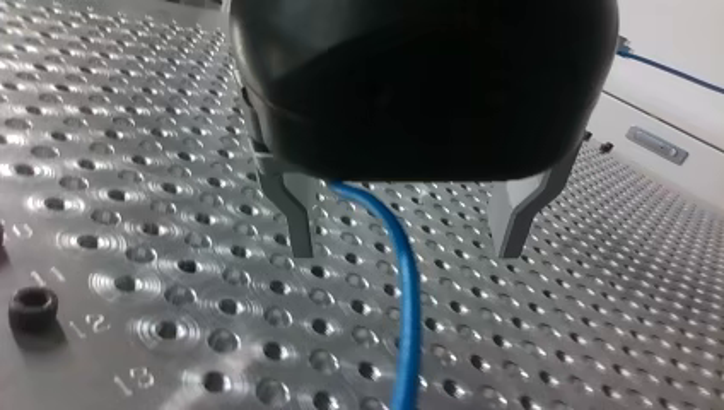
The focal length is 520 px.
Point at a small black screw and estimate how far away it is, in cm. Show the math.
Position in the image: (33, 303)
Opposite edges: (33, 287), (33, 332)
Size in pixels = 332 - 287 = 45 px
Actual size ~ 1.0 cm
Distance from the camera = focal length * actual size / size in pixels = 520 * 1.0 / 45 = 11.6 cm
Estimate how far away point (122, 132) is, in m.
0.210
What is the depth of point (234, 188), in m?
0.208
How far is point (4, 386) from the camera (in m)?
0.106
